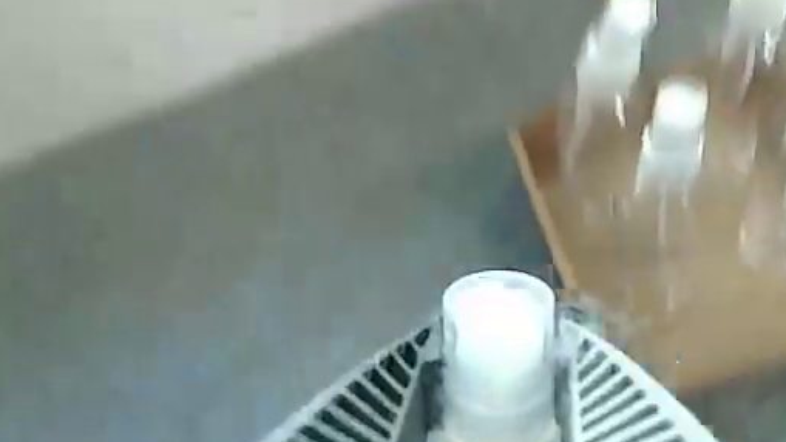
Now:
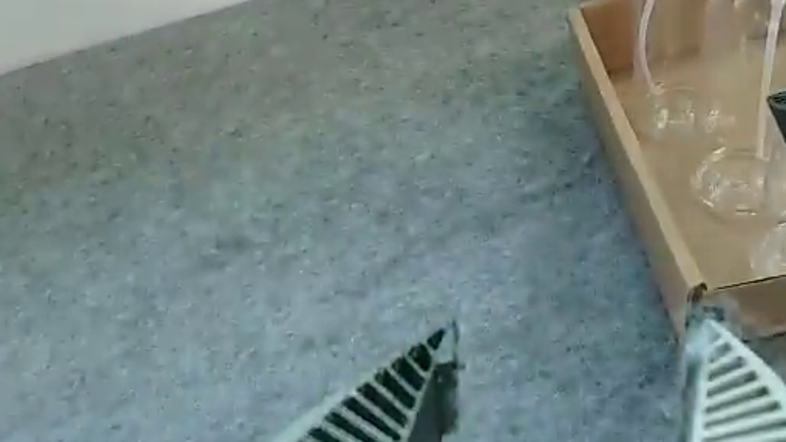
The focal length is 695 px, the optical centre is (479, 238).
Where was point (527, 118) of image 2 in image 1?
[482, 212]
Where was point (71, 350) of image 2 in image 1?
out of view
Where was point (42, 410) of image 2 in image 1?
out of view
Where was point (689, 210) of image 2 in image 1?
[612, 297]
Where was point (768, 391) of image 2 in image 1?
on the gripper
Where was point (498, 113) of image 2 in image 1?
[458, 208]
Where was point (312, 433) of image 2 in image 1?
on the gripper
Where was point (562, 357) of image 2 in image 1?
hidden
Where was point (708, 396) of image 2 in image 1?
on the gripper
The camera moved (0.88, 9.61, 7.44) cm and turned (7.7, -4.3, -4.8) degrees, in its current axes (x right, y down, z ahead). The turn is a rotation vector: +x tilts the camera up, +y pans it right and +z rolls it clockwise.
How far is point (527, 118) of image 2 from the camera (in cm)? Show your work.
In image 1: (482, 212)
Lens distortion: small
Corrected for the turn = (482, 212) rotated by (-7.7, 4.3, 4.8) degrees = (533, 308)
Parallax in y = 308 - 118 = 190 px
Pixels from centre = 308 - 238 = 70 px
Depth = (focal length * move down - pixels from centre * move ahead) / parallax = (695 * 9.61 - 70 * 7.44) / 190 = (6678.95 - 520.8) / 190 = 6158.15 / 190 = 32.4 cm
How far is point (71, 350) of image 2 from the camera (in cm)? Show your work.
In image 1: out of view, so can't triangulate
Depth by eye ~ 28.9 cm
